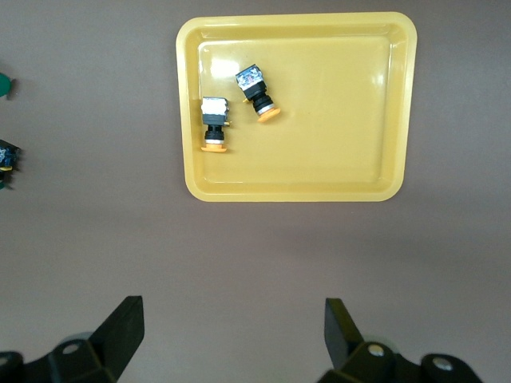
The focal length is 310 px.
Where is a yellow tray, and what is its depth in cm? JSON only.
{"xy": [338, 69], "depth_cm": 45.4}
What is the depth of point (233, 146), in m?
0.489
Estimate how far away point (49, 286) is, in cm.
56.2
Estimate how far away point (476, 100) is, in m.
0.454
